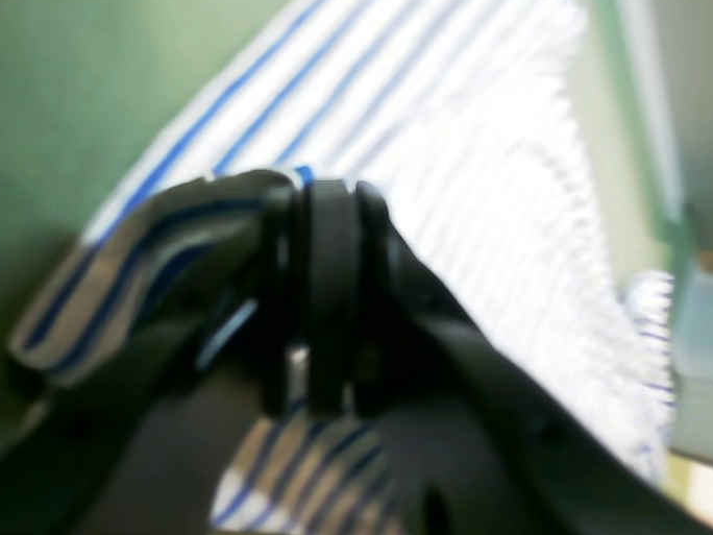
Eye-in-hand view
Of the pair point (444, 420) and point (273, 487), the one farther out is point (273, 487).
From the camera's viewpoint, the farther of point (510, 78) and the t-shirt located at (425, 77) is point (510, 78).
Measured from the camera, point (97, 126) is 17.4 cm away.
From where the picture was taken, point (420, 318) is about 8.3 cm away.
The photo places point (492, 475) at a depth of 6.5 cm.
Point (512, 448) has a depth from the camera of 6.4 cm.
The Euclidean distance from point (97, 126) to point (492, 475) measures 16.2 cm.
